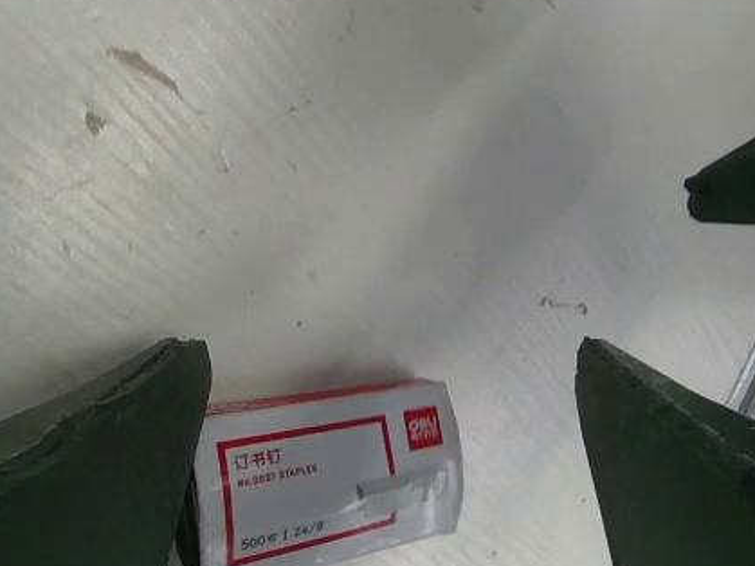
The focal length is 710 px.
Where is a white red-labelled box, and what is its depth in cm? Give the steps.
Location: (310, 482)
Endpoints: (314, 394), (334, 562)
Size in pixels = sqrt((334 - 314)^2 + (562 - 394)^2) = 169 px
True size ≈ 3.9 cm
Distance from the camera = focal length * true size / size in pixels = 710 * 3.9 / 169 = 16.4 cm
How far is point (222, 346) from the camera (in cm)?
16.3
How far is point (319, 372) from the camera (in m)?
0.177
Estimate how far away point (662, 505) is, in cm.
9.9
